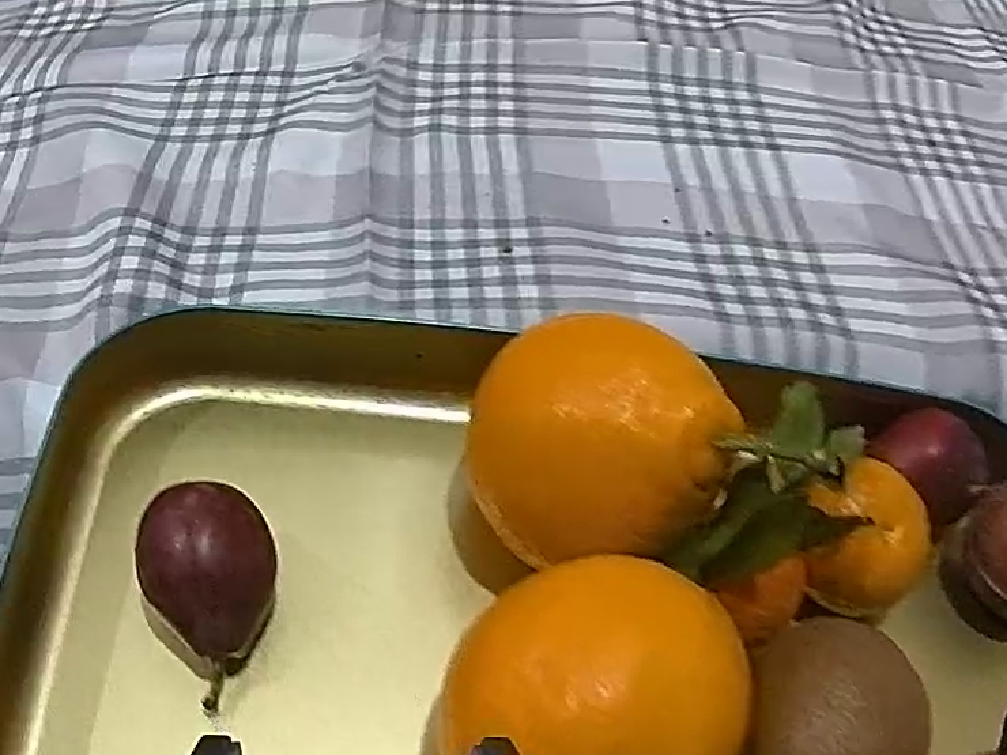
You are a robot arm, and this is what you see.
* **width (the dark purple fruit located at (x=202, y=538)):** 0.033 meters
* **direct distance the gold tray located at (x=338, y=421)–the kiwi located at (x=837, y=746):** 0.171 meters
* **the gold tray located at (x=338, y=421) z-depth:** 0.305 meters
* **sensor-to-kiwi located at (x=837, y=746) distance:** 0.211 meters
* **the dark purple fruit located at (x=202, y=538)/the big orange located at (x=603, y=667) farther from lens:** the dark purple fruit
